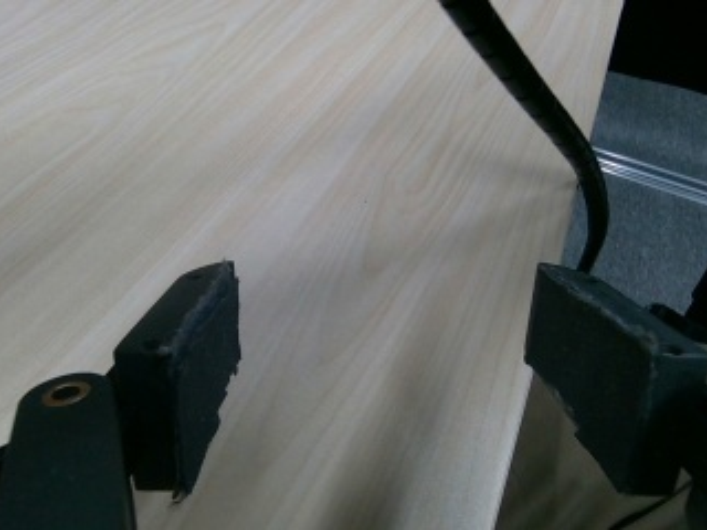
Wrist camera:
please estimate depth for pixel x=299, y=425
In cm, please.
15.6
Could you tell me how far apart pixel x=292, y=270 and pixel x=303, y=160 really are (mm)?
67
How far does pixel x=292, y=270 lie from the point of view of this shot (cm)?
19.4
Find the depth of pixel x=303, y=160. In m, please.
0.234
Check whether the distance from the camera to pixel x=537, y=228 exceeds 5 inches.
Yes.
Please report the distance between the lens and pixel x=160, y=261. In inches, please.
7.6
